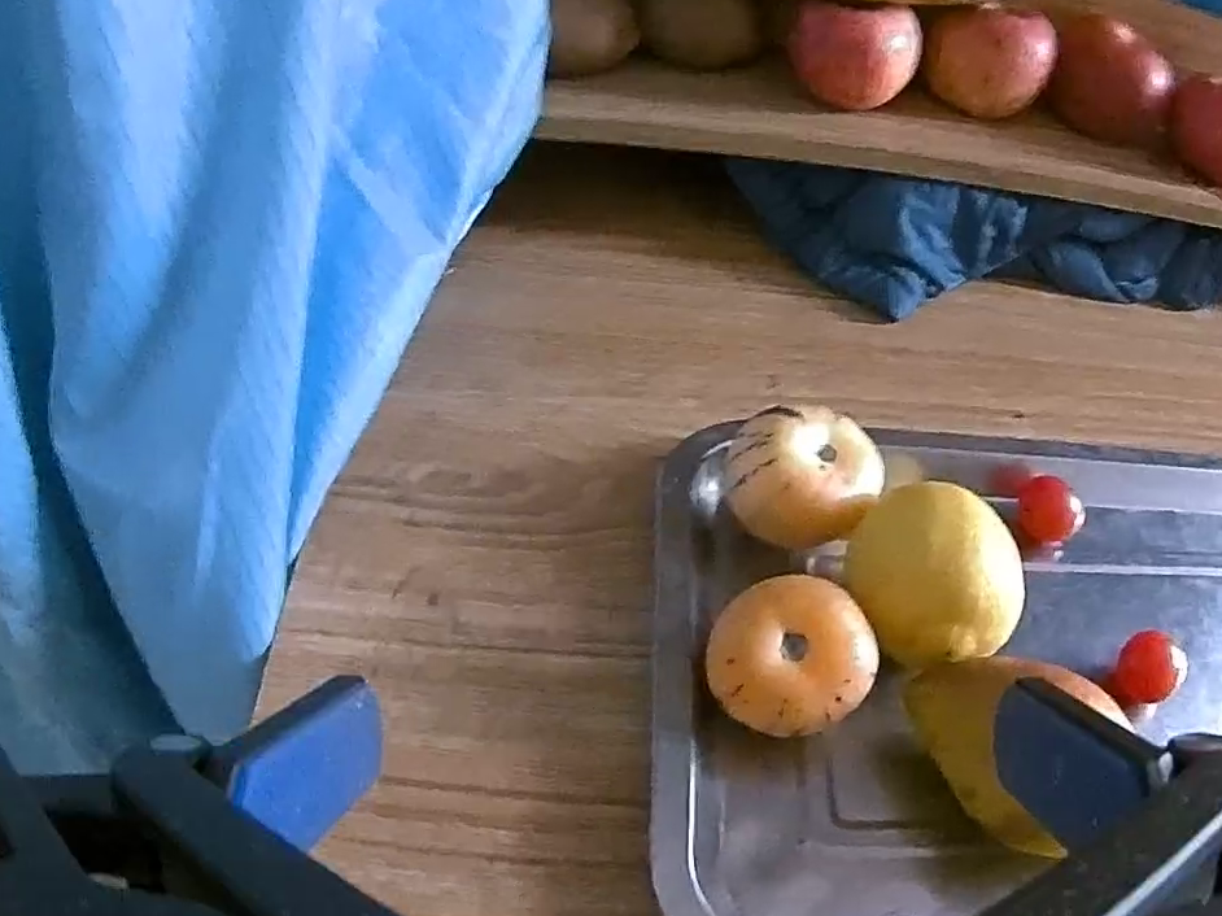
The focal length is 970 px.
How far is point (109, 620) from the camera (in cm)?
30.6
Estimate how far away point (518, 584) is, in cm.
32.6
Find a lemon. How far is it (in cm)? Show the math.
Position in the image: (935, 574)
Opposite edges: (886, 492), (985, 655)
Span in the image = √((985 - 886)² + (655 - 492)²) = 191 px
True span ≈ 6.0 cm
Depth = focal length · true span / span in the image = 970 · 6.0 / 191 = 30.5 cm
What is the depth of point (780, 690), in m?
0.273
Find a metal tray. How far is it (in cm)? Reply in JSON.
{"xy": [834, 837], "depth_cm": 27.8}
